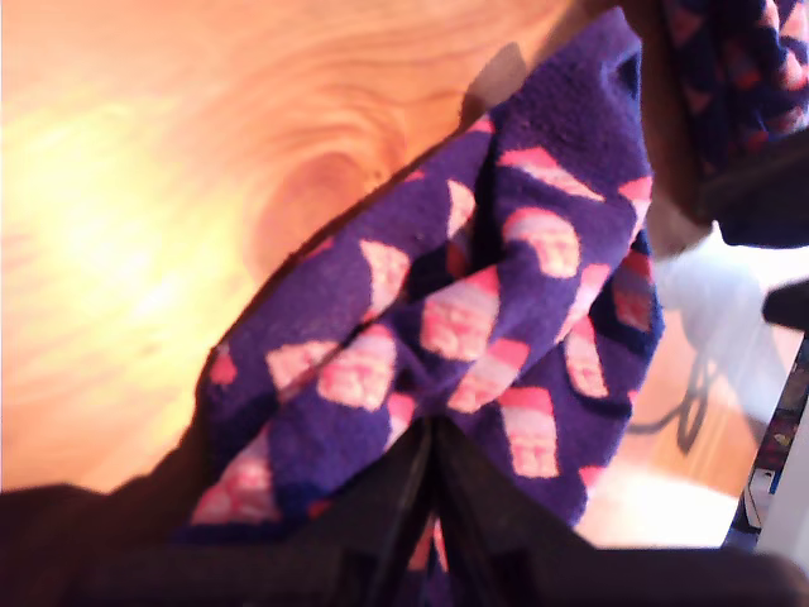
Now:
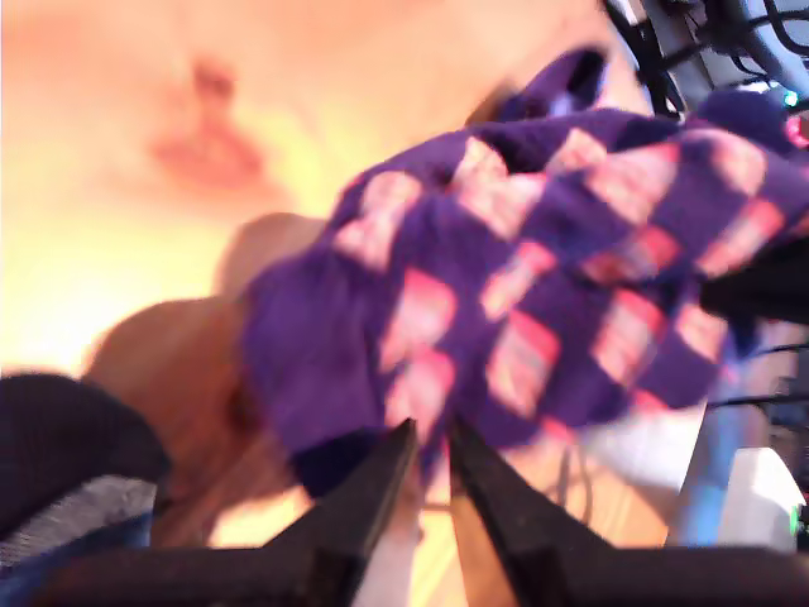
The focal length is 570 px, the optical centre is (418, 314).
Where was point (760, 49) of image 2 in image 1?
out of view
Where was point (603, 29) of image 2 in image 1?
out of view
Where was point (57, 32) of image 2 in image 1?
out of view
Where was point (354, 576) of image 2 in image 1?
on the gripper
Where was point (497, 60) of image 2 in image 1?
out of view
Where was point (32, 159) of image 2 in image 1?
out of view
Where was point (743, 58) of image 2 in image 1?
out of view
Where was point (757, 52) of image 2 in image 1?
out of view
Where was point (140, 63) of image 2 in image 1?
out of view
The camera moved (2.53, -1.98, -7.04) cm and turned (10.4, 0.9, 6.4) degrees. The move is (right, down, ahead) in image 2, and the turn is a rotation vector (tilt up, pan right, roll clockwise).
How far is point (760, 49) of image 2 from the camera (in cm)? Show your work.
Match in image 1: out of view, so can't triangulate
Depth by eye ≈ 189.6 cm
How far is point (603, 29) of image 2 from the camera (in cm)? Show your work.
Match in image 1: out of view, so can't triangulate
Depth by eye ≈ 41.8 cm
